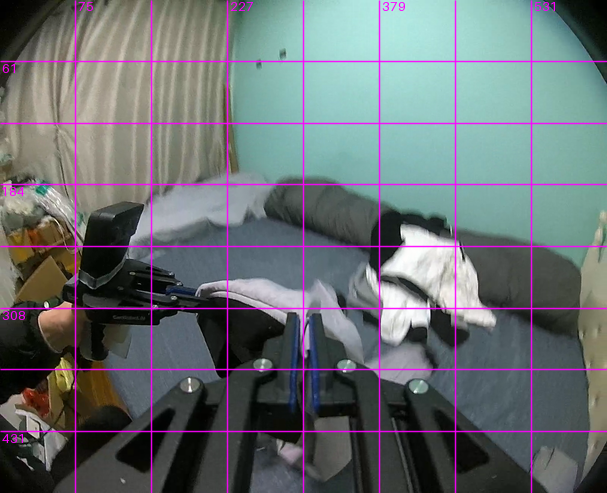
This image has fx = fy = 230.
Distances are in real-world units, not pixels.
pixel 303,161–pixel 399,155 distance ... 0.667 metres
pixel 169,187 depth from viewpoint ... 1.604 metres
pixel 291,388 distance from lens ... 0.074 metres
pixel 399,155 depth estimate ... 1.086 metres
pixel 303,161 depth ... 1.497 metres
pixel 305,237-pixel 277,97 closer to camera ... Pixel 305,237
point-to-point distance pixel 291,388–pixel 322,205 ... 1.159 metres
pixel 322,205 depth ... 1.182 metres
